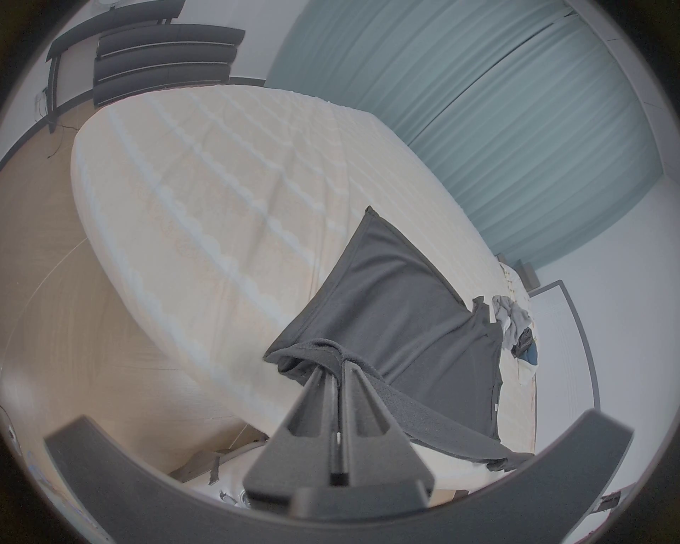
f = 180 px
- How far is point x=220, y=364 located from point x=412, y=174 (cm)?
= 85.7
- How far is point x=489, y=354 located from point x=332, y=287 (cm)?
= 49.6
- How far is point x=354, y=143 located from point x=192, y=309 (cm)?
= 57.3
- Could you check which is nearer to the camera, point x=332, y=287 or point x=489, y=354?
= point x=332, y=287
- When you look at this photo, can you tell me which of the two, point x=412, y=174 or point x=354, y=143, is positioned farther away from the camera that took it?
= point x=412, y=174
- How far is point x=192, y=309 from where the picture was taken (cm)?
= 12.8
